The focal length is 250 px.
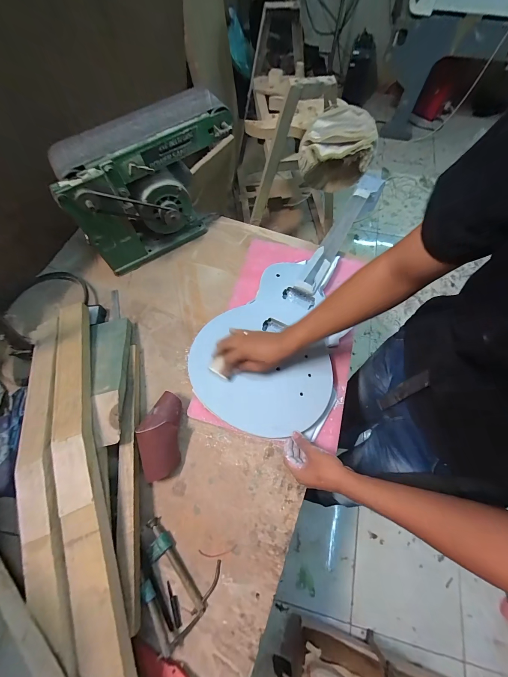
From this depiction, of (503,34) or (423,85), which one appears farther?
(423,85)

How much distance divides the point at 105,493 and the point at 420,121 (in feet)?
9.472

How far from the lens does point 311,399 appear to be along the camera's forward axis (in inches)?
21.21

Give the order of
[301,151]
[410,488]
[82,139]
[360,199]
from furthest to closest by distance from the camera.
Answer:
[301,151] → [360,199] → [82,139] → [410,488]

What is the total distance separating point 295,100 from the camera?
844mm

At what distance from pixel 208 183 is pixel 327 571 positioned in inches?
82.18

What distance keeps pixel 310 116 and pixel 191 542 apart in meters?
1.578

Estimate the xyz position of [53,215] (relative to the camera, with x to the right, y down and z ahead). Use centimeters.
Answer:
(-49.8, -30.4, 62.9)

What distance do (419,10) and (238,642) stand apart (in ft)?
8.985

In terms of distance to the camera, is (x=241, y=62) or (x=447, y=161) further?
(x=447, y=161)

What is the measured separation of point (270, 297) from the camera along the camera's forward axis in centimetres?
63.5

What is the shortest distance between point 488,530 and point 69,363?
0.714 metres

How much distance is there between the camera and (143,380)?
620 mm

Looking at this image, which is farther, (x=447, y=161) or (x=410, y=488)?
(x=447, y=161)

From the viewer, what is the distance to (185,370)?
625 millimetres

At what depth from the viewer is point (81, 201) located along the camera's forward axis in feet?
1.711

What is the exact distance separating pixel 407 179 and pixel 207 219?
1.833 metres

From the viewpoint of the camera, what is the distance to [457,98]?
1778 mm

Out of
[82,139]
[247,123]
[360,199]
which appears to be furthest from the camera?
[247,123]

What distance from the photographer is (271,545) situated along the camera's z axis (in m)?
0.477

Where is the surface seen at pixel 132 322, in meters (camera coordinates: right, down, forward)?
(-0.320, -0.041, 0.671)

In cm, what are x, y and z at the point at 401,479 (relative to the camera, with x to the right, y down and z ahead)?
(29.2, 28.1, 50.3)

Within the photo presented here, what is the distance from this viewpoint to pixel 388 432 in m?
0.512
